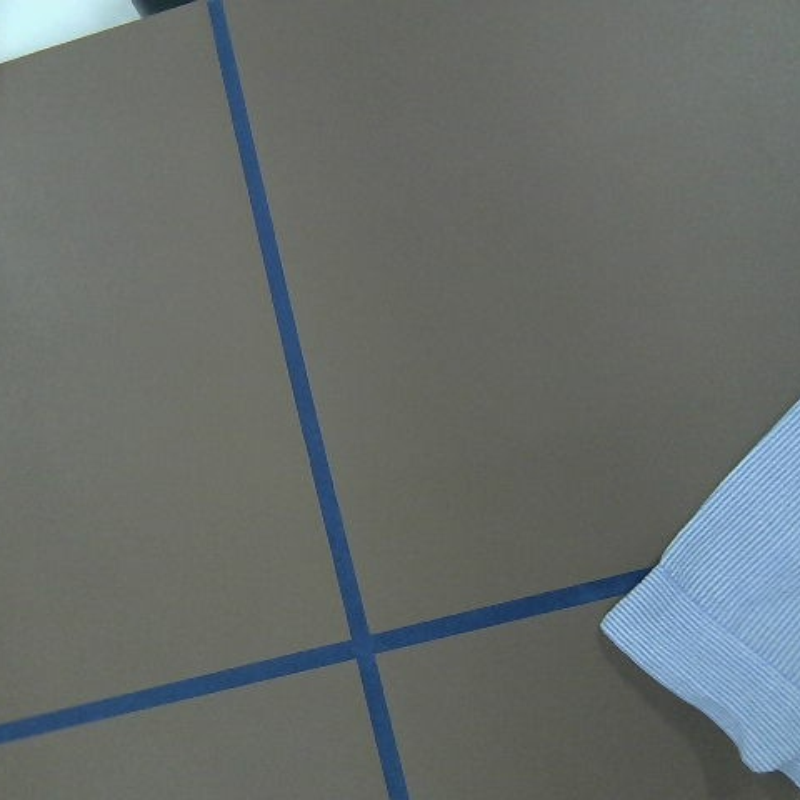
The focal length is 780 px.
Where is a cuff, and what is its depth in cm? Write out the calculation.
Pixel: (659, 625)
Endpoints: (703, 711), (755, 654)
Size in the image = √((755 - 703)² + (711 - 654)²) = 77 px
True size ≈ 3.8 cm
Distance = focal length · true size / size in the image = 780 · 3.8 / 77 = 38.5 cm
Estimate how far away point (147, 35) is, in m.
0.488
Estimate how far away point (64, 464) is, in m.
0.445
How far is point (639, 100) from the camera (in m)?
0.437
